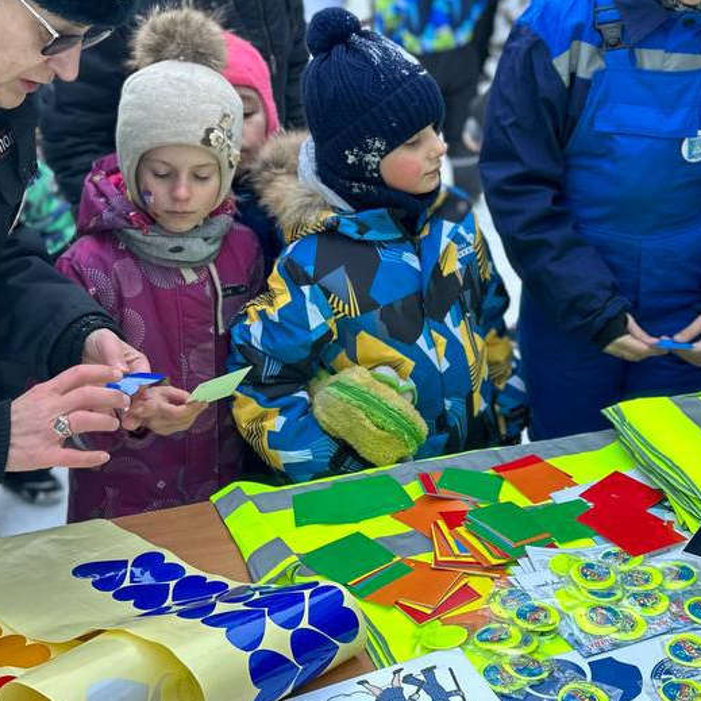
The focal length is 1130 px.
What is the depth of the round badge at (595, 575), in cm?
146.0
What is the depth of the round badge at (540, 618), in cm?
137.5
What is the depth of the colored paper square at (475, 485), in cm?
168.2
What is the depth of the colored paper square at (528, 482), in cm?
169.6
